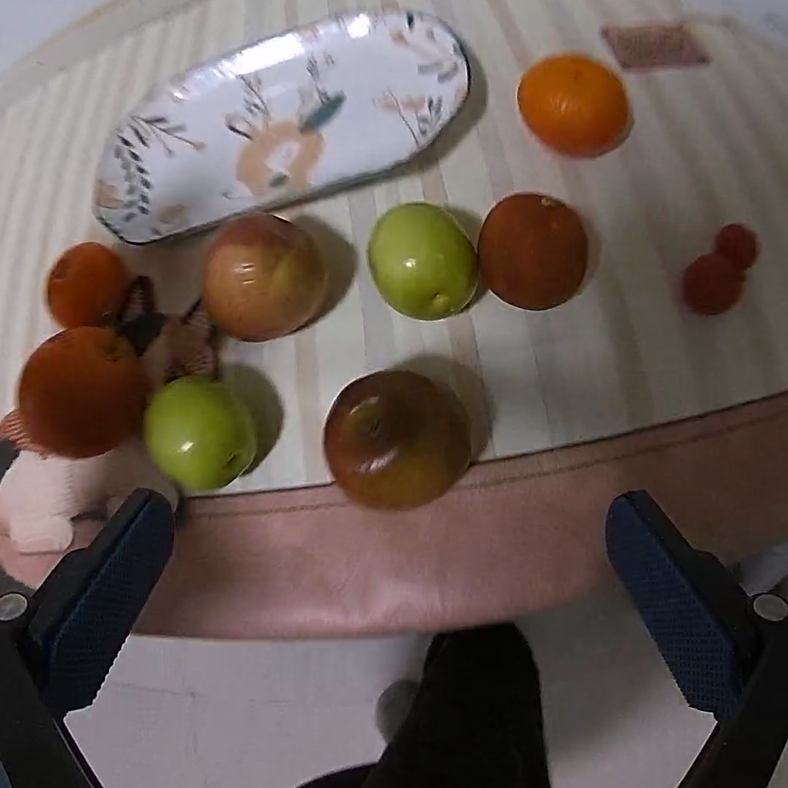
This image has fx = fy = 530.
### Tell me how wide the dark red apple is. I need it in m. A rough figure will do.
approximately 0.06 m

